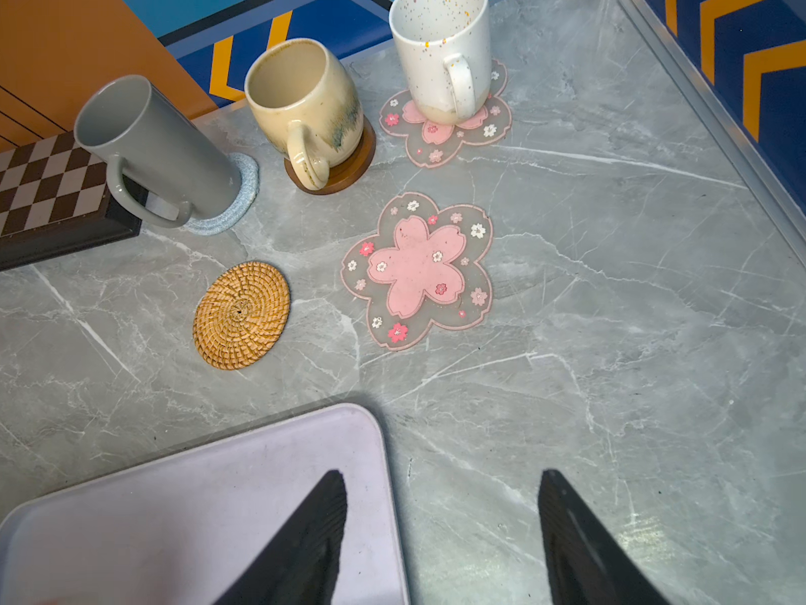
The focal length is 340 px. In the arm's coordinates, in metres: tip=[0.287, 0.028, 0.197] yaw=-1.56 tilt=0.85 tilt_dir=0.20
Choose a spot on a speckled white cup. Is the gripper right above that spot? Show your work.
Speckled white cup: pixel (437, 61)
Going straight down, the gripper lands at: (493, 456)
Offset right in the picture ~ -0.030 m
Offset up in the picture ~ 0.300 m
Picture right, in the arm's axes = (cos(yaw), sin(yaw)) = (cos(-1.56), sin(-1.56)) = (0.011, -1.000)
Picture up, in the arm's axes = (-sin(yaw), cos(yaw)) = (1.000, 0.011)
Move = offset right * picture right + offset up * picture up = -0.030 * (0.011, -1.000) + 0.300 * (1.000, 0.011) = (0.300, 0.033) m
Target = tip + move = (0.287, 0.028) + (0.300, 0.033) = (0.587, 0.061) m
Distance to move = sqrt(0.300**2 + 0.033**2) = 0.302 m
Lined up (within 0.02 m)? 0.302 >= 0.02, so no
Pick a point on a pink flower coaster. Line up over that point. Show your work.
Pink flower coaster: pixel (413, 269)
Going straight down, the gripper lands at: (493, 456)
Offset right in the picture ~ -0.070 m
Offset up in the picture ~ 0.154 m
Picture right, in the arm's axes = (cos(yaw), sin(yaw)) = (cos(-1.56), sin(-1.56)) = (0.011, -1.000)
Picture up, in the arm's axes = (-sin(yaw), cos(yaw)) = (1.000, 0.011)
Move = offset right * picture right + offset up * picture up = -0.070 * (0.011, -1.000) + 0.154 * (1.000, 0.011) = (0.153, 0.072) m
Target = tip + move = (0.287, 0.028) + (0.153, 0.072) = (0.440, 0.100) m
Distance to move = sqrt(0.153**2 + 0.072**2) = 0.169 m
Lined up before the move (within 0.02 m)? 0.169 >= 0.02, so no
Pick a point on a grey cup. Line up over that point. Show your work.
Grey cup: pixel (151, 147)
Going straight down, the gripper lands at: (493, 456)
Offset right in the picture ~ -0.293 m
Offset up in the picture ~ 0.241 m
Picture right, in the arm's axes = (cos(yaw), sin(yaw)) = (cos(-1.56), sin(-1.56)) = (0.011, -1.000)
Picture up, in the arm's axes = (-sin(yaw), cos(yaw)) = (1.000, 0.011)
Move = offset right * picture right + offset up * picture up = -0.293 * (0.011, -1.000) + 0.241 * (1.000, 0.011) = (0.238, 0.296) m
Target = tip + move = (0.287, 0.028) + (0.238, 0.296) = (0.525, 0.324) m
Distance to move = sqrt(0.238**2 + 0.296**2) = 0.380 m
Lined up before the move (within 0.02 m)? 0.380 >= 0.02, so no
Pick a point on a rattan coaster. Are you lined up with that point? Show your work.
Rattan coaster: pixel (246, 303)
Going straight down, the gripper lands at: (493, 456)
Offset right in the picture ~ -0.247 m
Offset up in the picture ~ 0.131 m
Picture right, in the arm's axes = (cos(yaw), sin(yaw)) = (cos(-1.56), sin(-1.56)) = (0.011, -1.000)
Picture up, in the arm's axes = (-sin(yaw), cos(yaw)) = (1.000, 0.011)
Move = offset right * picture right + offset up * picture up = -0.247 * (0.011, -1.000) + 0.131 * (1.000, 0.011) = (0.128, 0.248) m
Target = tip + move = (0.287, 0.028) + (0.128, 0.248) = (0.415, 0.276) m
Distance to move = sqrt(0.128**2 + 0.248**2) = 0.279 m
Lined up (within 0.02 m)? 0.279 >= 0.02, so no
